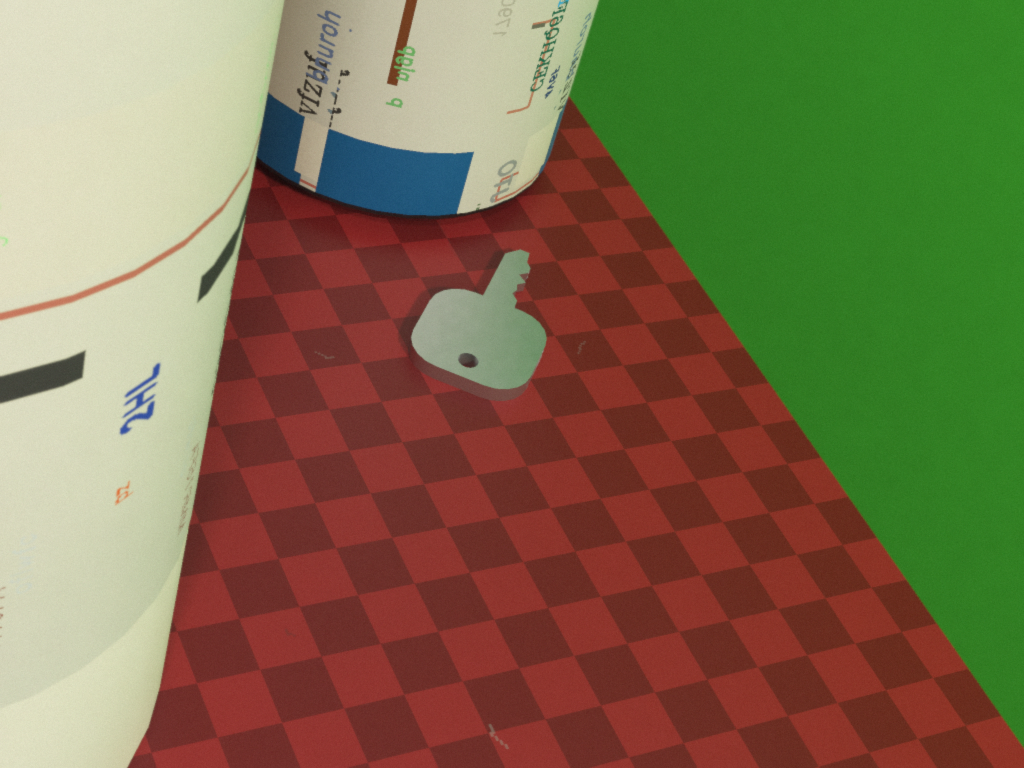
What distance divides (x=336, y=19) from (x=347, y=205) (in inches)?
1.65

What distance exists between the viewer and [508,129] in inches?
14.60

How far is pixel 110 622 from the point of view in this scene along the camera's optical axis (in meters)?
0.24

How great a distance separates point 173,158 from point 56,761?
3.96 inches

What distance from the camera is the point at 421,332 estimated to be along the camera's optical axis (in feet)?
1.17

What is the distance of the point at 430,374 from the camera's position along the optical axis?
1.152 ft

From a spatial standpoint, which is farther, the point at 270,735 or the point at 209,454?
the point at 209,454

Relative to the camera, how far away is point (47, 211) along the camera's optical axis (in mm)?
177

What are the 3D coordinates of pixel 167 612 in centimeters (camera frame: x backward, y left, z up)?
(-26.2, 4.8, -3.2)

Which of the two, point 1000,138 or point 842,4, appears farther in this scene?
point 842,4

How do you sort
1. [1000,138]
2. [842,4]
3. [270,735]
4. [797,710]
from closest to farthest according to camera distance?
[270,735], [797,710], [1000,138], [842,4]

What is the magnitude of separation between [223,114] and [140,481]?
0.05 metres

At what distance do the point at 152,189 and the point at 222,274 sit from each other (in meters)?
0.03

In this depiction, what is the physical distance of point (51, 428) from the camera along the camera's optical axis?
7.85 inches

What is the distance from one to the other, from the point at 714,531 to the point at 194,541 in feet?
0.31

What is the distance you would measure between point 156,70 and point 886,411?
430 millimetres

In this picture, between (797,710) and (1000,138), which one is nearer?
(797,710)

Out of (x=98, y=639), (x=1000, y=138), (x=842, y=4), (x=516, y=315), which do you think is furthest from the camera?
(x=842, y=4)

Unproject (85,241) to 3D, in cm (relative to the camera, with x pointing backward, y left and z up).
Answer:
(-18.3, 4.2, 1.4)

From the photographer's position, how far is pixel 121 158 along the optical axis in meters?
0.18

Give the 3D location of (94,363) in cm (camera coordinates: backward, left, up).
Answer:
(-19.7, 4.4, 0.2)

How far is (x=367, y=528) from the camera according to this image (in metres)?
0.32

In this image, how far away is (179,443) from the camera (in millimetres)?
227
